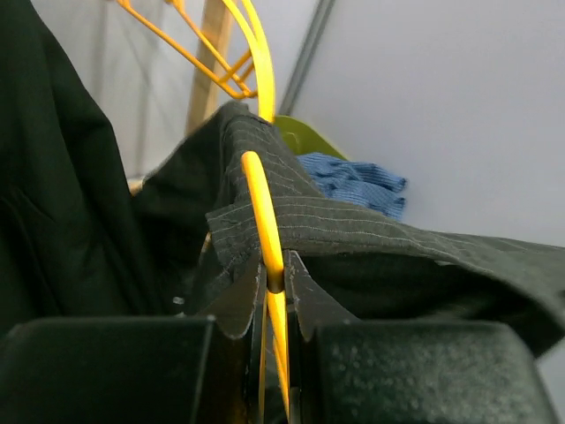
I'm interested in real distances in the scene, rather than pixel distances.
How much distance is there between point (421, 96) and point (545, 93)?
8.30 inches

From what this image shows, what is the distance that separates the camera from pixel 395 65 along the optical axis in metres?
0.729

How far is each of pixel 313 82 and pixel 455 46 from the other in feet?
1.162

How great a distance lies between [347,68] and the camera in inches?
31.97

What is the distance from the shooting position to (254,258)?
13.0cm

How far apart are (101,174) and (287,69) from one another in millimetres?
682

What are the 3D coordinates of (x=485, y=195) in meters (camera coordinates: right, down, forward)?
(0.393, -0.038, 0.667)

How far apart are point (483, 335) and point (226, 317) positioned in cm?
5.5

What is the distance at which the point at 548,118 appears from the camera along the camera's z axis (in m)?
0.567

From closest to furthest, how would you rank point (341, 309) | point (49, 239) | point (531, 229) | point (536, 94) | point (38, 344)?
point (38, 344) < point (341, 309) < point (49, 239) < point (536, 94) < point (531, 229)

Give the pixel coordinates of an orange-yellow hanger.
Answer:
[261, 203]

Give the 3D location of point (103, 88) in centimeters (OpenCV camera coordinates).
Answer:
(-32.3, -22.6, 61.1)

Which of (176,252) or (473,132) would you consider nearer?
(176,252)

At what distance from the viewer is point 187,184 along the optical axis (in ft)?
1.167

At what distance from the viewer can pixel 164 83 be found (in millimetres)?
682

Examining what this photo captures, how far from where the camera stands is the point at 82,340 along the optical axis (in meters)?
0.032

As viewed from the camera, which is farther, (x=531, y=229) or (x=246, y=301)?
(x=531, y=229)

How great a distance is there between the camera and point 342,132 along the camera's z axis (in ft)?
2.865
